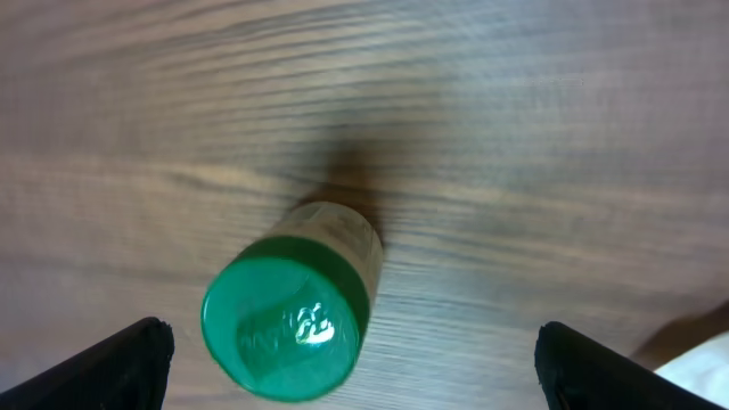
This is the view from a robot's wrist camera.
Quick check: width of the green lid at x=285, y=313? 63 mm.
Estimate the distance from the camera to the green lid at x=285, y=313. 132 mm.
